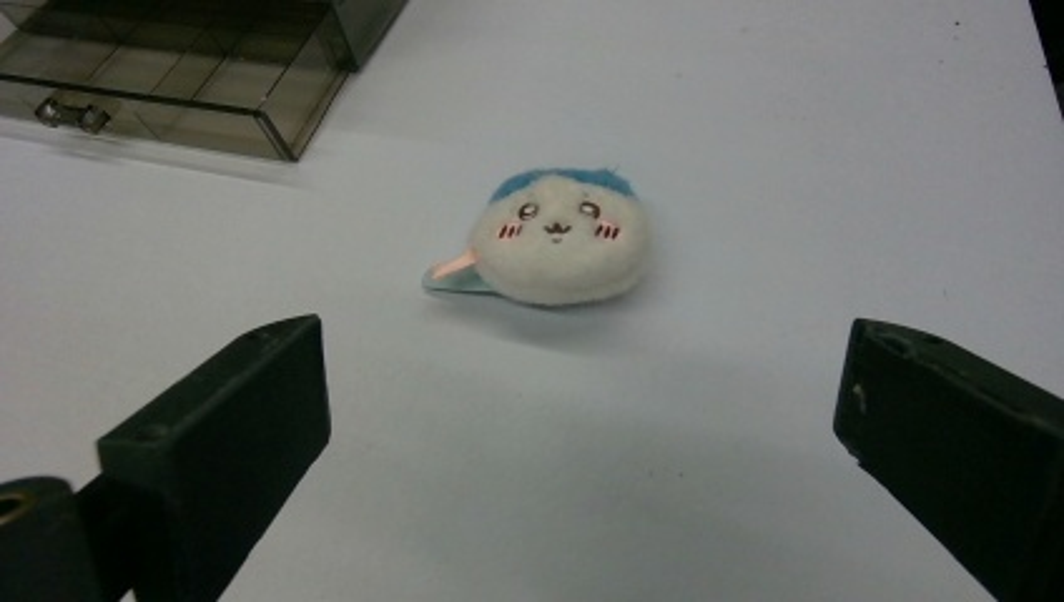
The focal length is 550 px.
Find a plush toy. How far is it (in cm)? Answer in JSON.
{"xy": [563, 252], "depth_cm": 17.8}
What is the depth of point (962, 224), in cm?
21.1
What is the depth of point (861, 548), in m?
0.15
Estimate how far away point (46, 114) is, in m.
0.26
